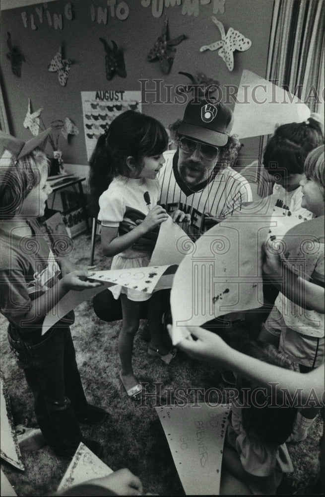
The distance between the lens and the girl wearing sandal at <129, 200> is 1.65 m.
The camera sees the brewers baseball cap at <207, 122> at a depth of 1.64 m.
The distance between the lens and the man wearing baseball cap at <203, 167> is 1.66 m.
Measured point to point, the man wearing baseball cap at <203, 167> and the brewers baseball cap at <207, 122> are 0.18 m apart.
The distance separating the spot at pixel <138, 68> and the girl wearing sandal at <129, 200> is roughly 0.57 m.
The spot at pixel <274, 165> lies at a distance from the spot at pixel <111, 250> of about 0.73 m.
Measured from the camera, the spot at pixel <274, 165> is 1.60 m away.
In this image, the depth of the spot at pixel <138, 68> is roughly 1.73 m.
